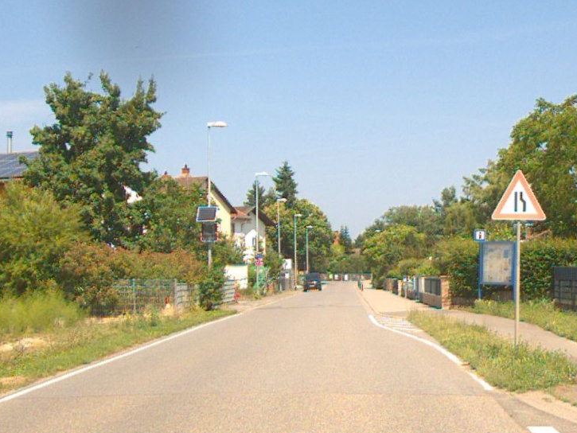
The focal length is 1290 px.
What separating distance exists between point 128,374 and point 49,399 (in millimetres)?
3819

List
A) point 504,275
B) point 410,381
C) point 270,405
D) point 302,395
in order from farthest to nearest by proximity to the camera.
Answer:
point 504,275 → point 410,381 → point 302,395 → point 270,405

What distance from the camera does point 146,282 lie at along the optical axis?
151ft

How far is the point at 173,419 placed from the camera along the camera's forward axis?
13.4m

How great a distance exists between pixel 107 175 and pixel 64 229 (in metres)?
9.18

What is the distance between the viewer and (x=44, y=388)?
18.3m

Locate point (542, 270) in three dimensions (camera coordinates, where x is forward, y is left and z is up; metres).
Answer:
(46.76, -9.33, -1.88)

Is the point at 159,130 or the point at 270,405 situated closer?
the point at 270,405

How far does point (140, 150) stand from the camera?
58.1 m

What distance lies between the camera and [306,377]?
18.3 metres

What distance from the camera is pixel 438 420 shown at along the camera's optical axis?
44.0 feet

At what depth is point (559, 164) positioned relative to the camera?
54.7 m

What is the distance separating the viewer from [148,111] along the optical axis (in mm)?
58135

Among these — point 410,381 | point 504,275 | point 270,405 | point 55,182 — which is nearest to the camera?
point 270,405

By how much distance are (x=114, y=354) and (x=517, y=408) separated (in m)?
12.8

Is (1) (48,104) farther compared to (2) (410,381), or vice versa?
(1) (48,104)

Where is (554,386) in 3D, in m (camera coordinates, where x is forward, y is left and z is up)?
(16.47, -3.45, -2.11)

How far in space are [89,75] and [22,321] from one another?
20.7 meters

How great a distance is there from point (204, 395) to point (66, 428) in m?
3.04

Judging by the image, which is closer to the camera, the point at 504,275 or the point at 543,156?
the point at 504,275

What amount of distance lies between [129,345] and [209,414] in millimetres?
14612

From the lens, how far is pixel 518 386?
1640 centimetres

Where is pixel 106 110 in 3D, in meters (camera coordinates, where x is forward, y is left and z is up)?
(57.77, 8.04, 4.47)
